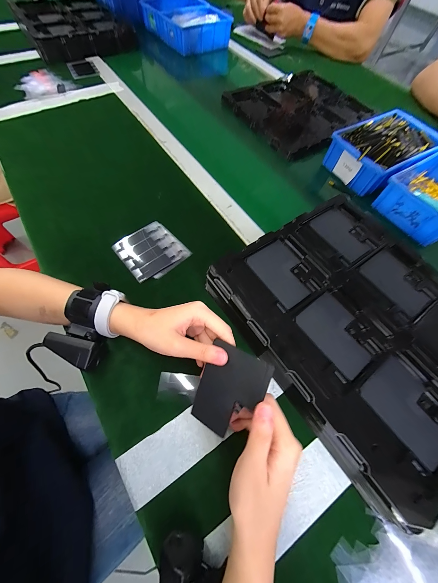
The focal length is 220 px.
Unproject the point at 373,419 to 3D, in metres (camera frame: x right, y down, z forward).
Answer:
(0.162, 0.135, 0.237)

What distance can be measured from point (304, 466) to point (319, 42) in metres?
1.235

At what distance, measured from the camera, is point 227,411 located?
0.722 ft

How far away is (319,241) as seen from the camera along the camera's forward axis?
13.41 inches

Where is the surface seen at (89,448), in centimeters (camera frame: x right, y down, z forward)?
(-24.2, 29.1, 39.9)

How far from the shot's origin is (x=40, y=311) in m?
0.258

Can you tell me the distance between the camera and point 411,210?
15.70 inches

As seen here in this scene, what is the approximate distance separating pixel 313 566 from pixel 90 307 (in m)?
0.344

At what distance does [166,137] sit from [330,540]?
681 millimetres

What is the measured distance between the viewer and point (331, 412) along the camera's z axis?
0.231 metres

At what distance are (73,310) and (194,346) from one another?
15.0cm

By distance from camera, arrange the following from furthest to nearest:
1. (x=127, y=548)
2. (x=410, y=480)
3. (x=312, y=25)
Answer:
(x=312, y=25) > (x=127, y=548) > (x=410, y=480)

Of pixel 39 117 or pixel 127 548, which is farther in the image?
pixel 39 117

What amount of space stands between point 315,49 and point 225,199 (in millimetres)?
865

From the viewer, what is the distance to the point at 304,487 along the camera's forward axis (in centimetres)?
24.2

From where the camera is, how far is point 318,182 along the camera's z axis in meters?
0.531

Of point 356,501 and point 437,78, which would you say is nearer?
point 356,501

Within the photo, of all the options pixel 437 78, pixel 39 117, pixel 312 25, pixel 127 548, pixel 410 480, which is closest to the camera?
pixel 410 480

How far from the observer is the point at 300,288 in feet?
0.981

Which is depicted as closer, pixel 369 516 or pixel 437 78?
pixel 369 516

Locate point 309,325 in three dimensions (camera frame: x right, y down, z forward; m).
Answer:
(0.112, 0.042, 0.275)

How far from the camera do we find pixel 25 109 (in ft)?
1.523

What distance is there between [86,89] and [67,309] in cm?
61.5
